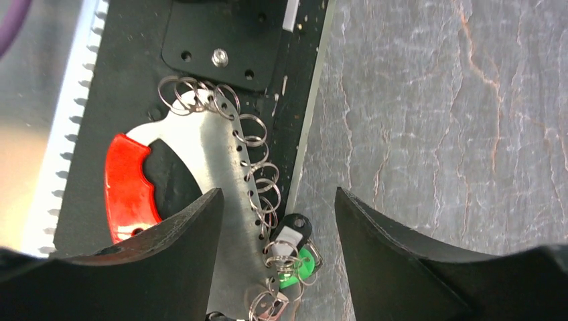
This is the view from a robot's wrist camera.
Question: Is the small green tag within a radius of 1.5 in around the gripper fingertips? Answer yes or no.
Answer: no

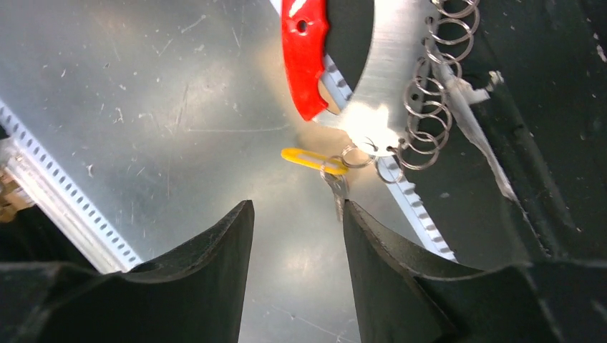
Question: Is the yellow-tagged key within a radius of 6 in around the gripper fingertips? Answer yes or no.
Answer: yes

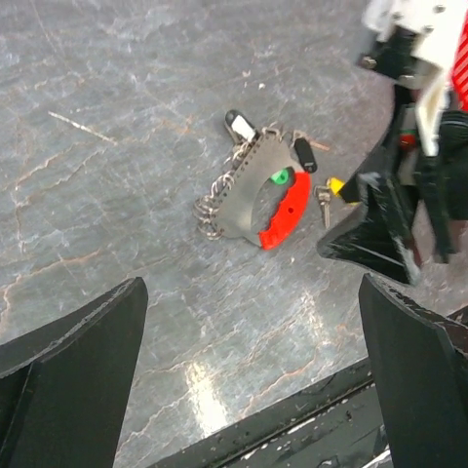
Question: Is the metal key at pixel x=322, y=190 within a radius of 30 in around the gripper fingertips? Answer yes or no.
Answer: yes

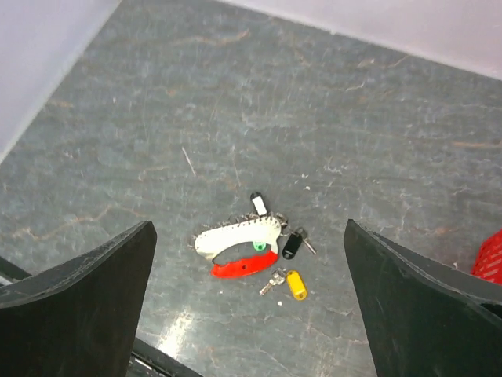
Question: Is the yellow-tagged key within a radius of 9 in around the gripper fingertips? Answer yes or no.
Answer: no

